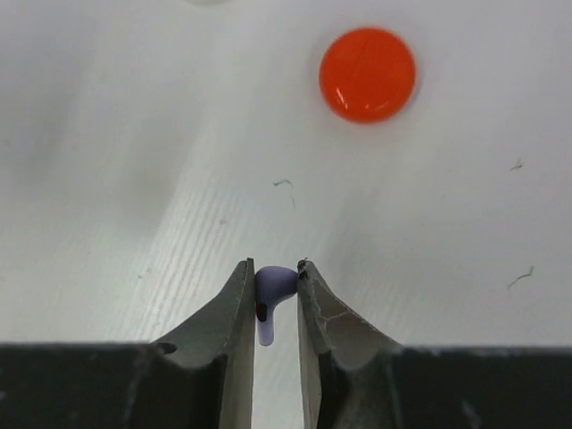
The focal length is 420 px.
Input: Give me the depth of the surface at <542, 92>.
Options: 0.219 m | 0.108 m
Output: 0.219 m
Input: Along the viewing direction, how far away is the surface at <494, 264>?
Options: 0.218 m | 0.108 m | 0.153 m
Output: 0.218 m
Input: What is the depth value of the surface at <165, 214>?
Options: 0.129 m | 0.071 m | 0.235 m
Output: 0.235 m
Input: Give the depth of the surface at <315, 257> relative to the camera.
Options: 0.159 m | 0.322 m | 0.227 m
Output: 0.227 m
